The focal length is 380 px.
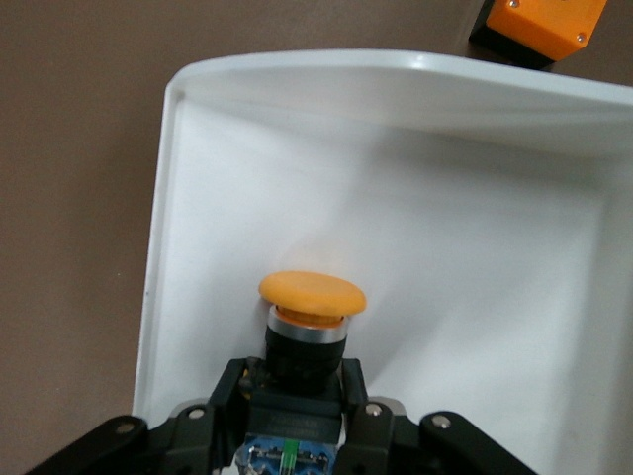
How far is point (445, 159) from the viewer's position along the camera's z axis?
15.5cm

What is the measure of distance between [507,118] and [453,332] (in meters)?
0.089

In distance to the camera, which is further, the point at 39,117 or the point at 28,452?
the point at 28,452

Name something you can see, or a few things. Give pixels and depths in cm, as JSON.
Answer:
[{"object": "button", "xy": [309, 327], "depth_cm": 13.0}]

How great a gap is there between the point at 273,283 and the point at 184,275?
0.126 feet

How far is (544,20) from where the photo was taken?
12.06 inches

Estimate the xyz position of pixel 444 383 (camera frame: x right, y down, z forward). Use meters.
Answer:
(0.055, 0.063, 0.167)

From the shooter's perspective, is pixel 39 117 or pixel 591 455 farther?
pixel 39 117

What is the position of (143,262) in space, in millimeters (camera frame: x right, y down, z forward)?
(-164, 22, 357)

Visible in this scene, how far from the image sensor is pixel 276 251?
154 millimetres

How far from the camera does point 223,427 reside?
0.124 meters

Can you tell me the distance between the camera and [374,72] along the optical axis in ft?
0.338

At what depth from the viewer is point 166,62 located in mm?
342

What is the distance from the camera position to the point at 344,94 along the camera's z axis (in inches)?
4.87

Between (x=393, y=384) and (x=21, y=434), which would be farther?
(x=21, y=434)

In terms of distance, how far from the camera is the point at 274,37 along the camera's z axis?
1.144 ft

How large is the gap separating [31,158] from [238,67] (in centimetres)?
32.4

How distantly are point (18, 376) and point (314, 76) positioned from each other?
41.3cm
